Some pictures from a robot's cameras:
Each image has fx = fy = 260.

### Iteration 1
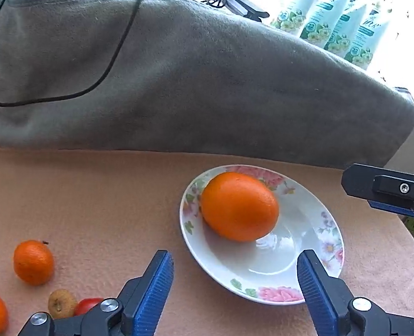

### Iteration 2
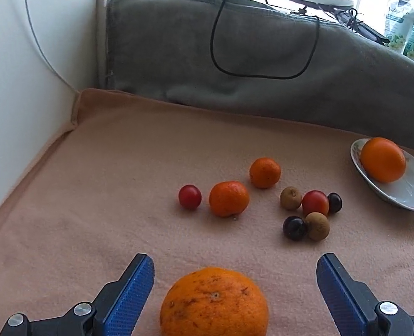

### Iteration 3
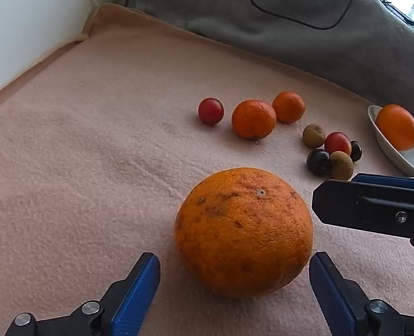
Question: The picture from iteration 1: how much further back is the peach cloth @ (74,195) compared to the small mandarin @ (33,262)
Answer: Roughly 9.1 cm farther from the camera.

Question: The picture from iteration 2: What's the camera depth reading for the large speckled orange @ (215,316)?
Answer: 12.8 cm or so.

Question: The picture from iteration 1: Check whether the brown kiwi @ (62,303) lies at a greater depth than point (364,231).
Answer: Nope

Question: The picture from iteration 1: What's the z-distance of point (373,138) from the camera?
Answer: 37.1 cm or so.

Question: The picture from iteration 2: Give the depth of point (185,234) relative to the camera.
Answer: Somewhere near 23.6 cm.

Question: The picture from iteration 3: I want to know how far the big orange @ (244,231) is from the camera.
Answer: Around 10.2 cm.

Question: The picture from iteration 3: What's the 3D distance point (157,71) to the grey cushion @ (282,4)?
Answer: Around 21.5 cm, point to point.

